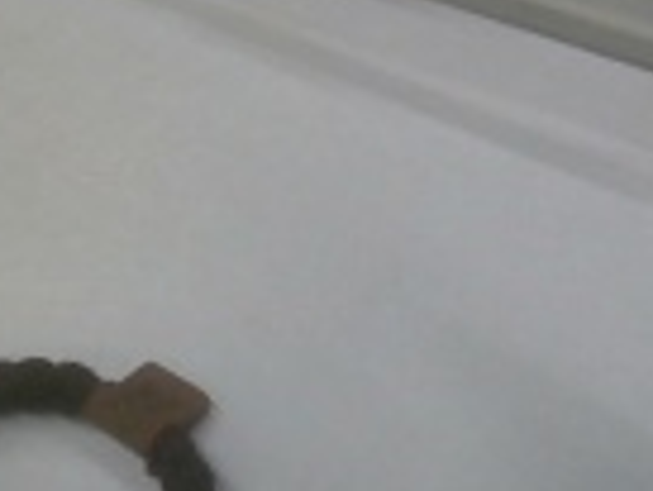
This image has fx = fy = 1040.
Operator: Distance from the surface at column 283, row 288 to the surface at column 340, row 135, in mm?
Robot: 45 mm
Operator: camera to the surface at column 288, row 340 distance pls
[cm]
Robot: 18.9 cm
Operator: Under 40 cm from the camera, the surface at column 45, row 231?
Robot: yes
